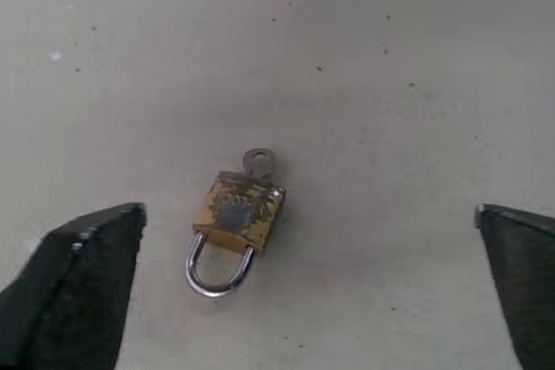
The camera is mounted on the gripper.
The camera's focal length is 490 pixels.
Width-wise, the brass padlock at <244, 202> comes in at 2.2 centimetres.
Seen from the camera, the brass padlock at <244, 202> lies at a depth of 14.8 centimetres.
